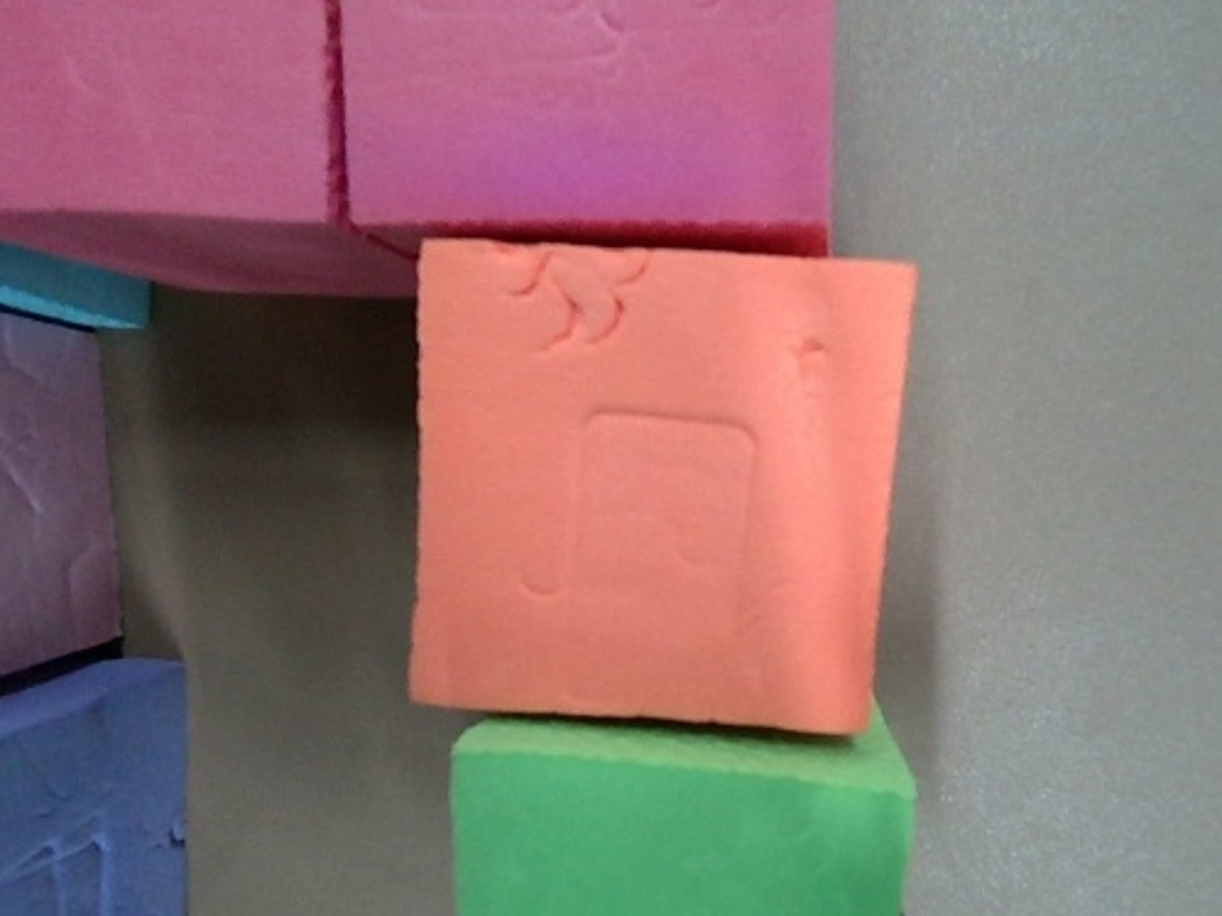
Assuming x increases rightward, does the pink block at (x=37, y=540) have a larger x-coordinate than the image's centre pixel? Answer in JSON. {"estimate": "no"}
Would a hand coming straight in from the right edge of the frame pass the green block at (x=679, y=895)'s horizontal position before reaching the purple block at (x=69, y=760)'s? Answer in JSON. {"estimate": "yes"}
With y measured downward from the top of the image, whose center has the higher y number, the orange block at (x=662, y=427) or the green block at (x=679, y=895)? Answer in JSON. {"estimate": "the green block"}
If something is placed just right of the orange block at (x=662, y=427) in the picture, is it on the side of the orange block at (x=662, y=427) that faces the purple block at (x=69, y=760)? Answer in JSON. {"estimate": "no"}
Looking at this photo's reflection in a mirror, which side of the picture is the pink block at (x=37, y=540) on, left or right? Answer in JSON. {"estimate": "right"}
